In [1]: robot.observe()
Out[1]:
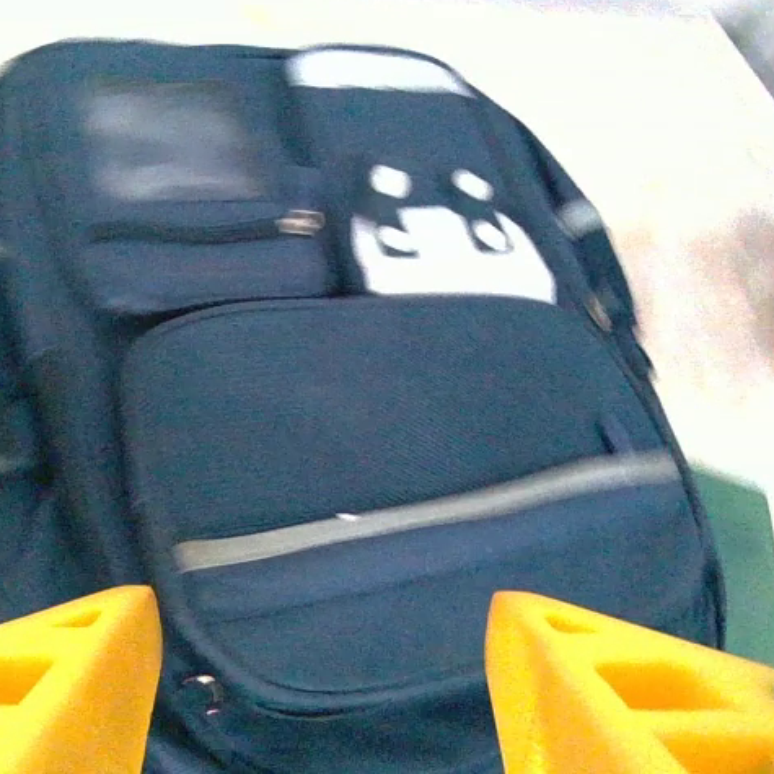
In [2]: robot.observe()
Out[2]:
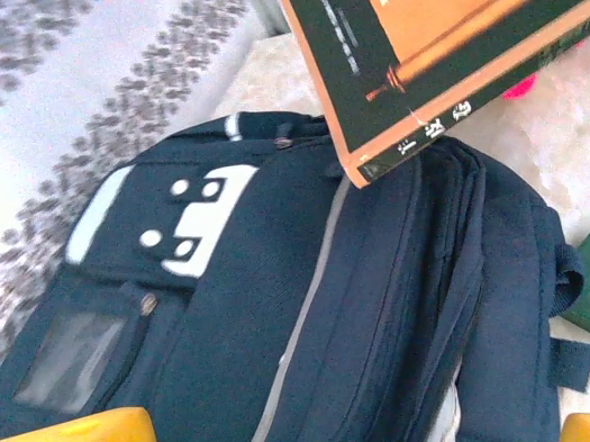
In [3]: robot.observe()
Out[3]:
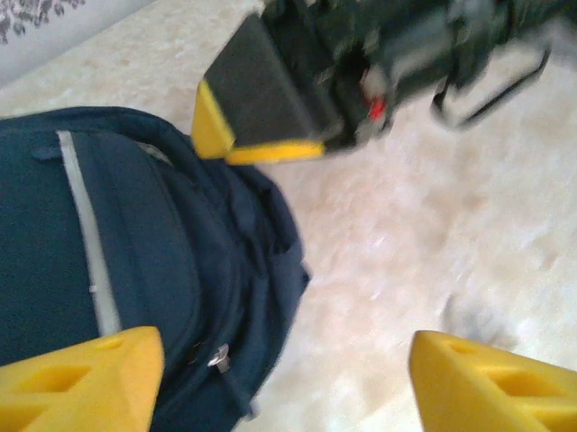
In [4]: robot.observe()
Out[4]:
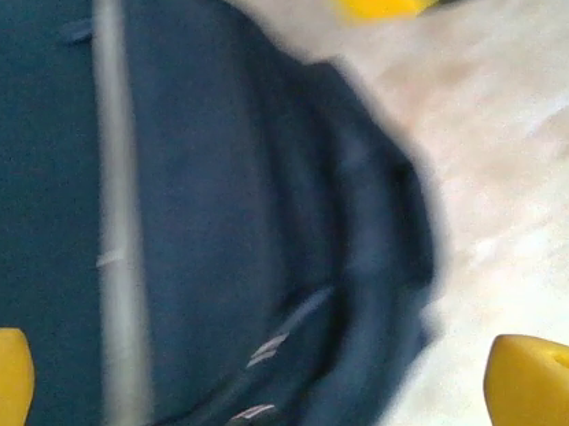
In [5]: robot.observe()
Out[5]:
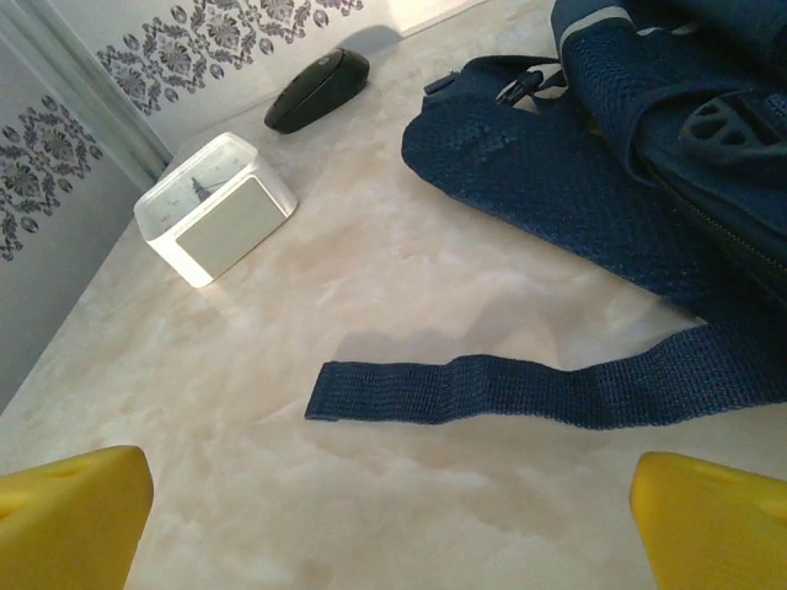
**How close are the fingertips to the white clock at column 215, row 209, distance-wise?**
21.8 cm.

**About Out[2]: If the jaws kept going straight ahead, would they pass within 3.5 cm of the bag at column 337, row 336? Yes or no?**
No.

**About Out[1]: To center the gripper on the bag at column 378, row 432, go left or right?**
Right.

